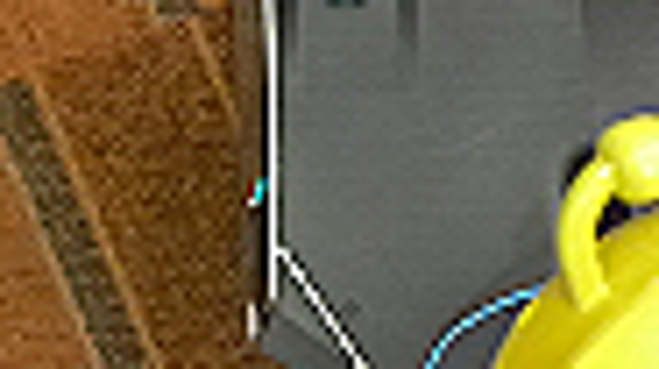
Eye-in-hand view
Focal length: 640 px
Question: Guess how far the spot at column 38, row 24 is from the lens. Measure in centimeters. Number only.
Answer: 70.7

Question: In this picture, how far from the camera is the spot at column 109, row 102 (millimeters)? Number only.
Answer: 710

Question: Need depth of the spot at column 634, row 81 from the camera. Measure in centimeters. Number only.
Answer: 50.7

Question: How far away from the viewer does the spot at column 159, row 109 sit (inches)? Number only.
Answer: 28.2

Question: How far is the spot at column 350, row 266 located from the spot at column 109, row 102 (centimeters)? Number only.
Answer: 40.2

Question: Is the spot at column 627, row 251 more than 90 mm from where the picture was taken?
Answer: yes

